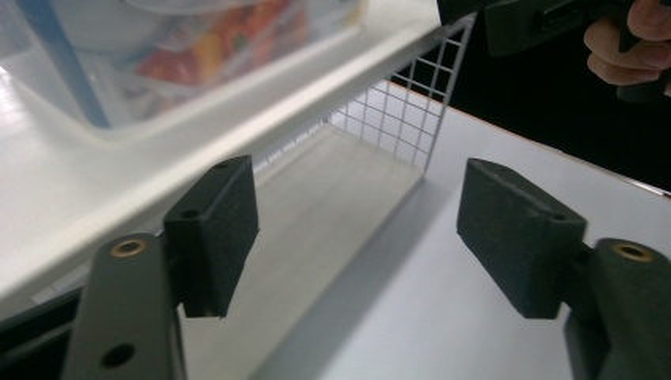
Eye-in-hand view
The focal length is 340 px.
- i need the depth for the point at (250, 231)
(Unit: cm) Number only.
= 10.3
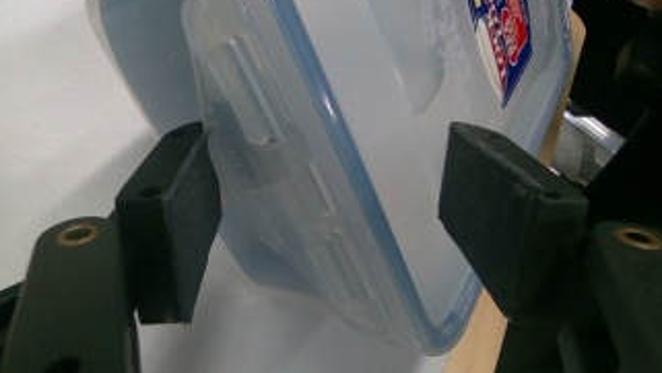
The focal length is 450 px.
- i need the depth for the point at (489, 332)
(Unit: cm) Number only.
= 19.5
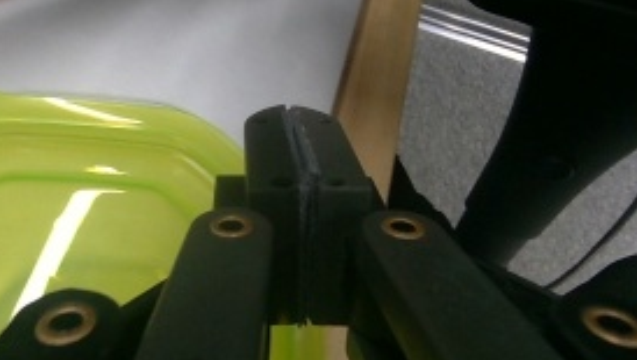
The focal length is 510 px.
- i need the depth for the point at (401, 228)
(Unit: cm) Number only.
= 8.3
